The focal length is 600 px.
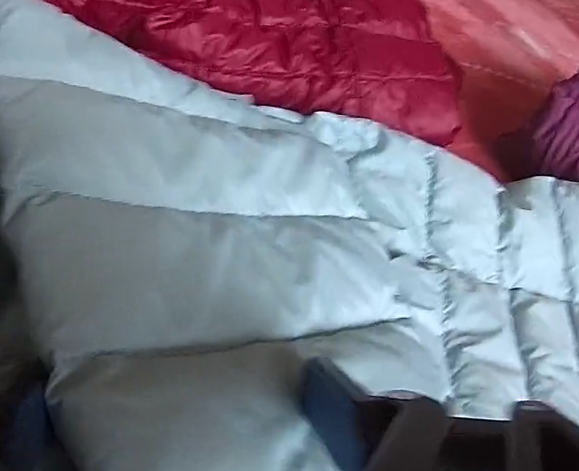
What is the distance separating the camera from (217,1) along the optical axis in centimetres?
40.2

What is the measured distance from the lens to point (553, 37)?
85.3cm

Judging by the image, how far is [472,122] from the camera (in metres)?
0.521

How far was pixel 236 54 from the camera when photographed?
0.392 meters

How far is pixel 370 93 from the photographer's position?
1.361 ft

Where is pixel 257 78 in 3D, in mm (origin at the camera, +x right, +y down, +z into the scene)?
(-20, -107, 399)

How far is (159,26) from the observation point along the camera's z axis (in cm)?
38.0

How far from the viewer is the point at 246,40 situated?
1.301ft

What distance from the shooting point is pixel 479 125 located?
1.711 ft

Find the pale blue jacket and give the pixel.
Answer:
(221, 227)
